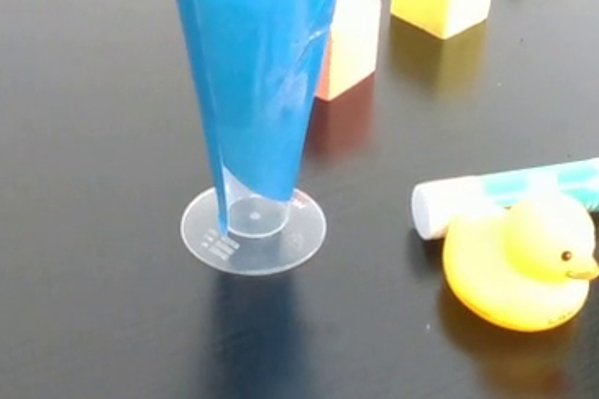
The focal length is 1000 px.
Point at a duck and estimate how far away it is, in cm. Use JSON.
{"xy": [519, 265], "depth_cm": 30.8}
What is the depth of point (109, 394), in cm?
28.5
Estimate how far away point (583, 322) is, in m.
0.33
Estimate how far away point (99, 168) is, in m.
0.37
